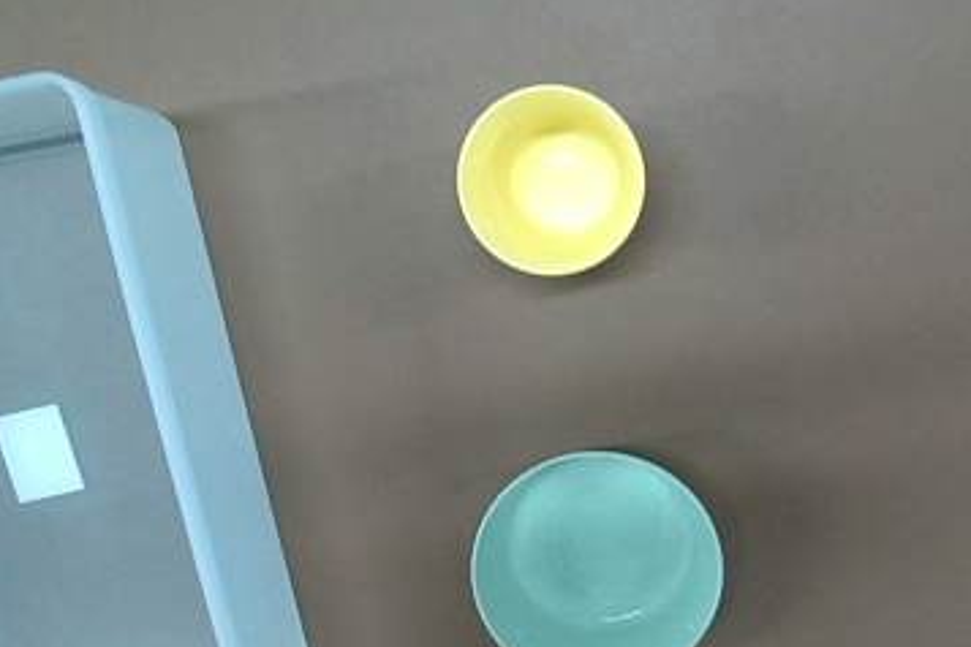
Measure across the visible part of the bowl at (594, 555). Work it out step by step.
Physical span ~ 12.5 cm
Opposite edges: (471, 570), (722, 570)
Apparent span = 722 - 471 = 251 px
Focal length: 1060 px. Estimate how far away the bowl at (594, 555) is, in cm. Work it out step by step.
Distance from the camera = focal length * physical span / apparent span = 1060 * 12.5 / 251 = 52.8 cm
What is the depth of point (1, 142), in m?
0.494
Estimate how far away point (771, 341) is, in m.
0.526
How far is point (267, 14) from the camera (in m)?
0.497
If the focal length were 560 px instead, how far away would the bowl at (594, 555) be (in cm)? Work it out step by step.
Distance from the camera = focal length * physical span / apparent span = 560 * 12.5 / 251 = 27.9 cm
